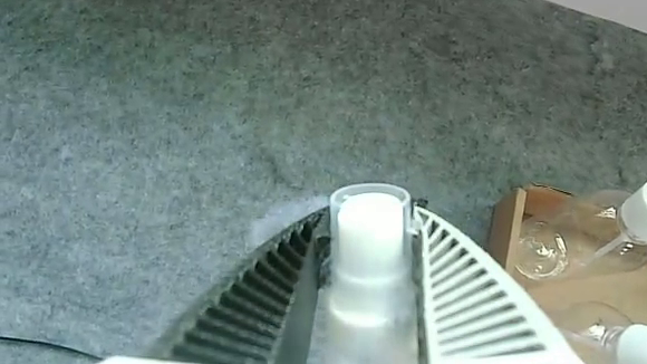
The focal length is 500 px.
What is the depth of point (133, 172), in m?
0.30
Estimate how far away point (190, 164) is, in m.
0.31
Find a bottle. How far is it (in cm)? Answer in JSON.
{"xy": [606, 232], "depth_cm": 23.8}
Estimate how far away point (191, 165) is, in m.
0.31
